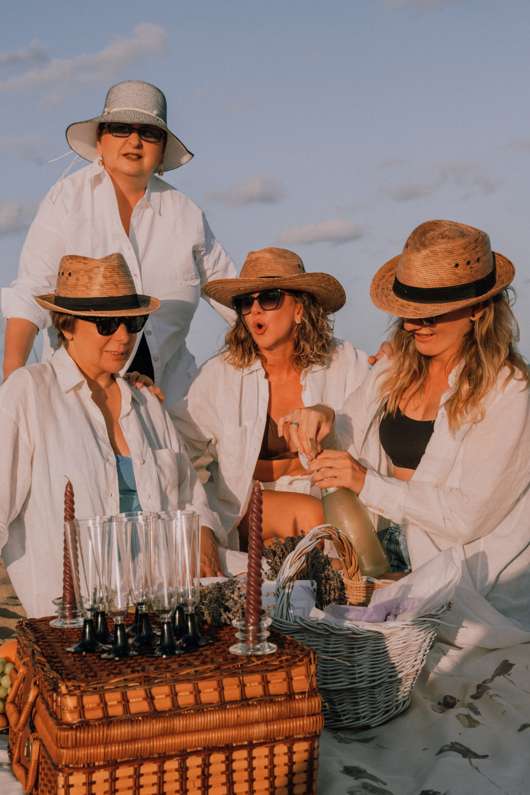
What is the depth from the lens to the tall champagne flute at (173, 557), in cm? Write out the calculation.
Edges: (185, 510), (174, 638)
Physical span parallel to the image plane ≈ 19.9 cm
Span in pixels = sqrt((185 - 174)^2 + (638 - 510)^2) = 128 px
Focal length ≈ 970 px
Depth = focal length * physical span / span in pixels = 970 * 19.9 / 128 = 150.8 cm
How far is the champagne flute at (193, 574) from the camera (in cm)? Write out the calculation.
Edges: (186, 515), (193, 648)
Physical span parallel to the image plane ≈ 19.8 cm
Span in pixels = sqrt((193 - 186)^2 + (648 - 515)^2) = 133 px
Depth = focal length * physical span / span in pixels = 970 * 19.8 / 133 = 144.4 cm
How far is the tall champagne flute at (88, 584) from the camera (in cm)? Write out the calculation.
Edges: (85, 518), (85, 653)
Physical span parallel to the image plane ≈ 19.6 cm
Span in pixels = 653 - 518 = 135 px
Depth = focal length * physical span / span in pixels = 970 * 19.6 / 135 = 140.8 cm
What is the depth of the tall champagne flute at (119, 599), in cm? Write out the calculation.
Edges: (114, 521), (114, 659)
Physical span parallel to the image plane ≈ 19.6 cm
Span in pixels = 659 - 521 = 138 px
Depth = focal length * physical span / span in pixels = 970 * 19.6 / 138 = 137.8 cm
